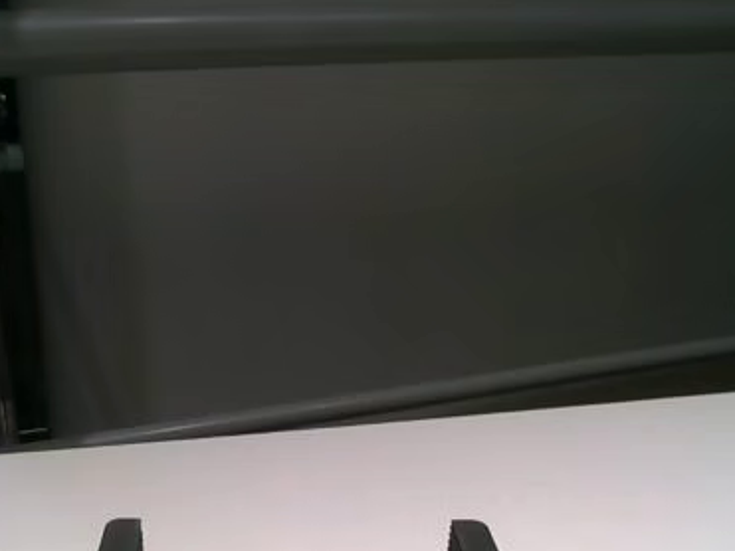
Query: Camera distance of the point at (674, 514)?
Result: It's about 15.3 inches away.
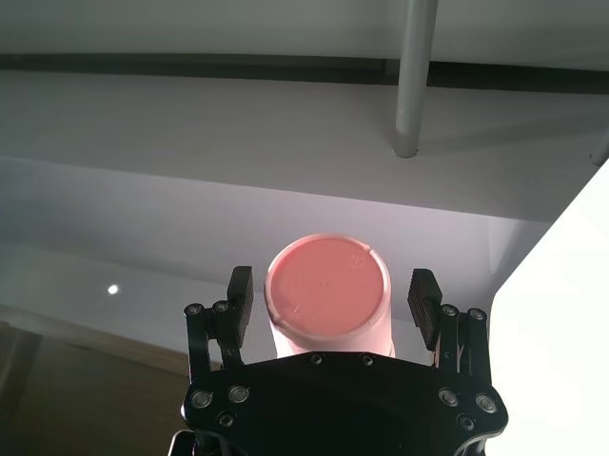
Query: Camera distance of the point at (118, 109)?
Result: It's about 39.2 inches away.
